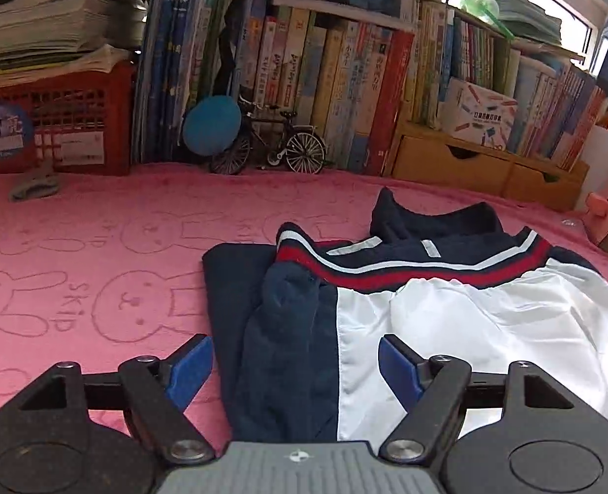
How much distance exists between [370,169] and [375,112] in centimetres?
8.6

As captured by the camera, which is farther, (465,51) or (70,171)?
(465,51)

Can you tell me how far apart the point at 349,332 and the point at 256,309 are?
61mm

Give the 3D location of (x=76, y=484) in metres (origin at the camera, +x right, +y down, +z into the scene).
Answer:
(-0.039, 0.041, 0.044)

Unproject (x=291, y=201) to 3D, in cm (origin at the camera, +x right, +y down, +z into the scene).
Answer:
(-1.4, -5.3, 42.2)

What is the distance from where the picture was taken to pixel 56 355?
0.186 metres

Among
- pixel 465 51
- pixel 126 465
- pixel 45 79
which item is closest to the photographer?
pixel 126 465

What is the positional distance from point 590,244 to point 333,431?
639 millimetres

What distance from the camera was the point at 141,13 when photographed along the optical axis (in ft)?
1.177

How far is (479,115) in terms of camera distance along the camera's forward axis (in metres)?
0.520

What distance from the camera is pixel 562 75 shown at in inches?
20.37

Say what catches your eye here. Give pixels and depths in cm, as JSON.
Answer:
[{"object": "pink blanket", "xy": [29, 279], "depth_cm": 23.2}]

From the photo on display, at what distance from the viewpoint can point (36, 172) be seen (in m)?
0.353

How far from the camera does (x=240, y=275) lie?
25.5 centimetres

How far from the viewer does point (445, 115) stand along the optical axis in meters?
0.552

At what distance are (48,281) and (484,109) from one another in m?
0.616

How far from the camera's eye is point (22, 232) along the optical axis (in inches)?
10.86

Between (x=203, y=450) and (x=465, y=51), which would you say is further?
(x=465, y=51)
